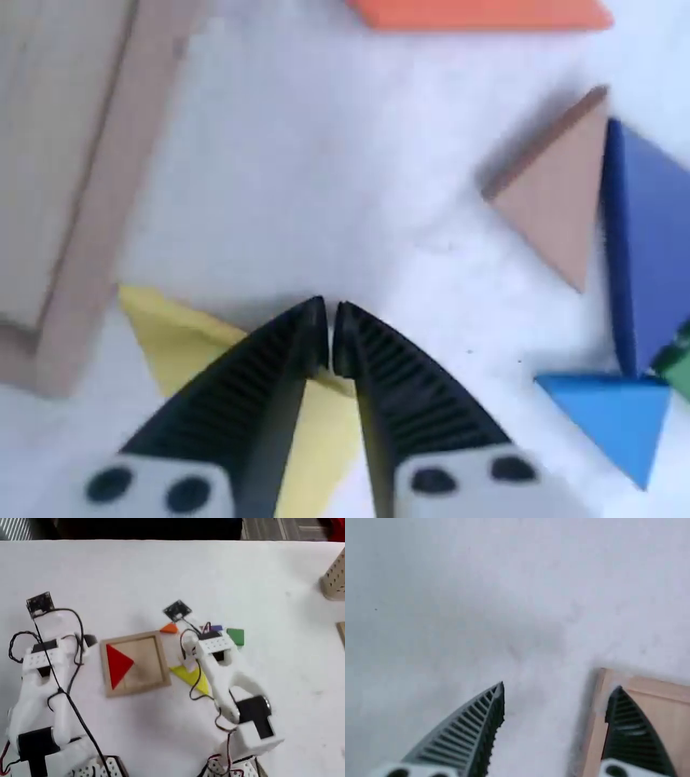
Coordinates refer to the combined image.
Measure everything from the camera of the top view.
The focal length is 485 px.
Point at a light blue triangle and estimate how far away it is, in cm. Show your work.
Location: (609, 405)
Edges: (588, 435), (649, 378)
Size in pixels = √((649 − 588)² + (435 − 378)²) = 83 px
True size ≈ 2.2 cm
Distance = focal length × true size ÷ size in pixels = 485 × 2.2 ÷ 83 = 12.9 cm
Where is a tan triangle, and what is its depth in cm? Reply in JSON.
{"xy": [556, 189], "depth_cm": 10.7}
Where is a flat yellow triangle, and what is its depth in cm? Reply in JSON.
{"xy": [178, 337], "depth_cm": 11.8}
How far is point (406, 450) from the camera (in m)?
0.082
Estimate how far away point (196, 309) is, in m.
0.117
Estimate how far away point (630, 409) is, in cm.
12.2
